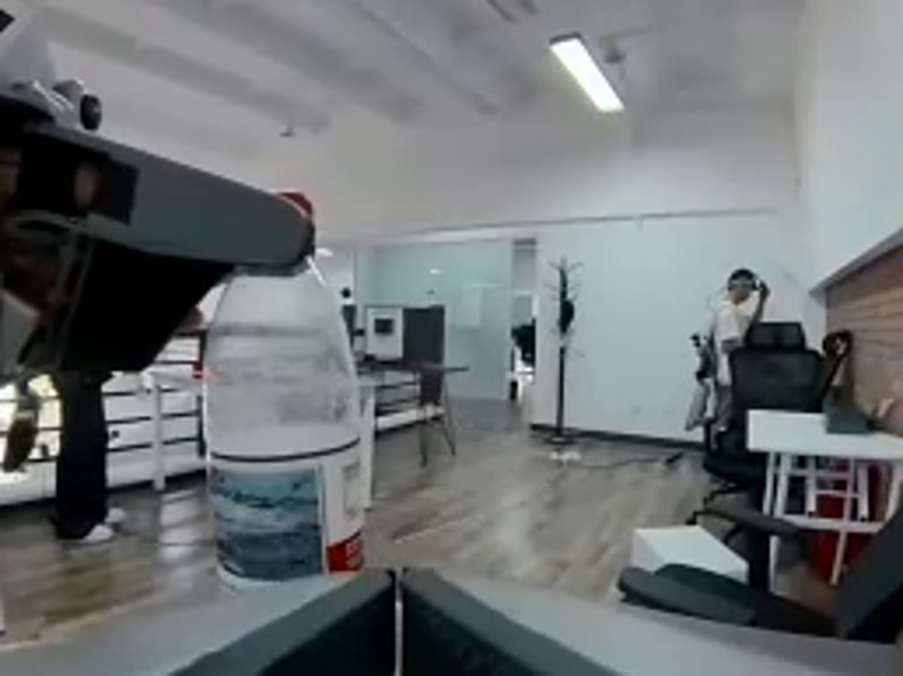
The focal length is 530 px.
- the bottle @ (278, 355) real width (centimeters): 6.0
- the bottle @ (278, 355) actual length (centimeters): 11.4
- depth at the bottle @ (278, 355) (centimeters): 19.3
